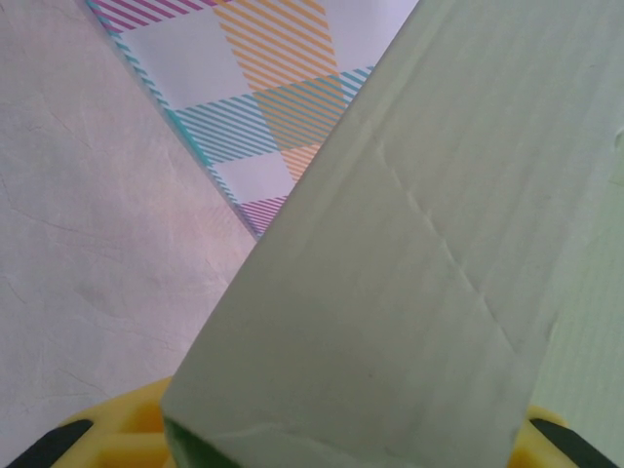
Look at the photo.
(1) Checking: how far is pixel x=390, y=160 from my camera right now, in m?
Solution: approx. 0.066 m
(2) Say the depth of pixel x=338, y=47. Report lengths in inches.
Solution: approx. 13.2 in
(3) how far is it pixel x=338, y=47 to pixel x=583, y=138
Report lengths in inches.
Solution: approx. 12.0 in
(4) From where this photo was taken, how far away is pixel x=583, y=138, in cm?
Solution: approx. 7.0 cm
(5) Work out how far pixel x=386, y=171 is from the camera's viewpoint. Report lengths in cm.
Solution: approx. 6.5 cm
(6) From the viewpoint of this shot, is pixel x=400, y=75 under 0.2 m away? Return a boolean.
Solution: true
